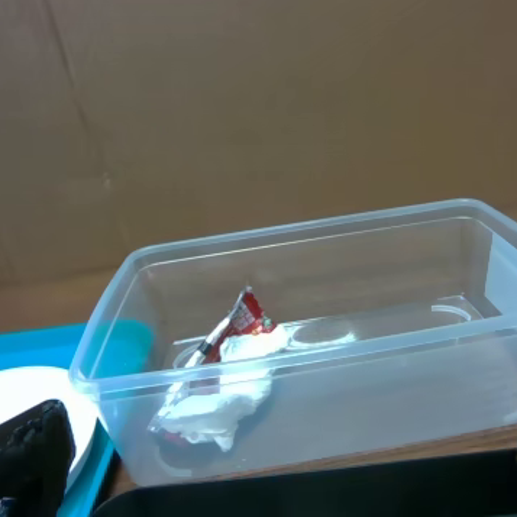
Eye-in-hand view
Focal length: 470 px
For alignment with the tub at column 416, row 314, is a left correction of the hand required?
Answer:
no
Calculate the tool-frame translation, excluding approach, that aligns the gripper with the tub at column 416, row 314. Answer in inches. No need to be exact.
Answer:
Go 4 in right and 6 in down.
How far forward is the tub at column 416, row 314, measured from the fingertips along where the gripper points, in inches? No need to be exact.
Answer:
About 12 in, forward only.
